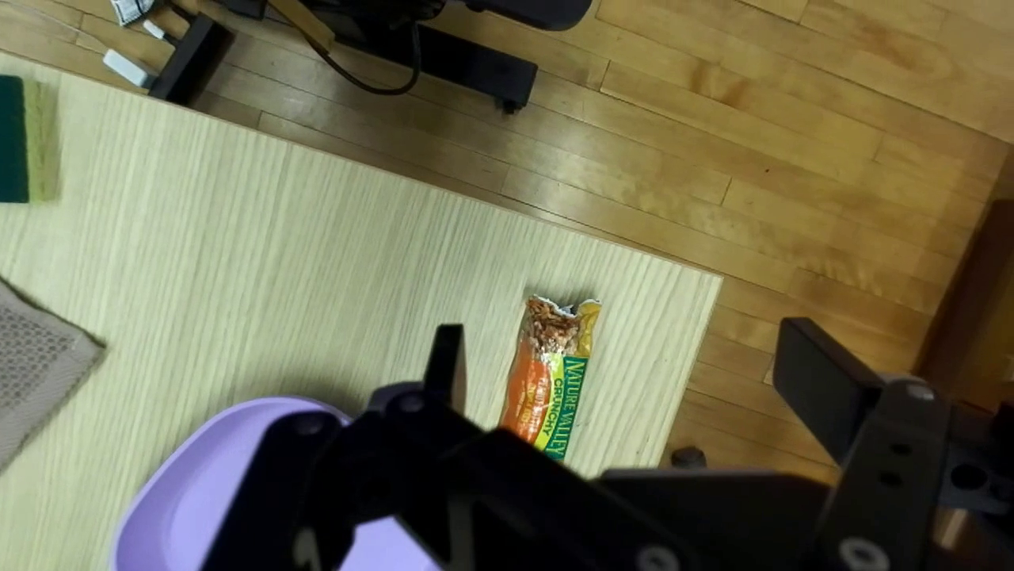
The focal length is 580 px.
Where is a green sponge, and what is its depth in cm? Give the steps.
Position in the image: (22, 185)
Opposite edges: (24, 80), (24, 202)
Size in the image = 202 − 80 = 122 px
Actual size ≈ 6.7 cm
Depth = focal length × actual size ÷ size in the image = 580 × 6.7 ÷ 122 = 31.9 cm
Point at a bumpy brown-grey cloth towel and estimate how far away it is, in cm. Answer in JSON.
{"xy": [51, 354], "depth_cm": 35.1}
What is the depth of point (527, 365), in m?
0.348
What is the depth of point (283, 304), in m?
0.358
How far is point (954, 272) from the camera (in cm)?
112.8
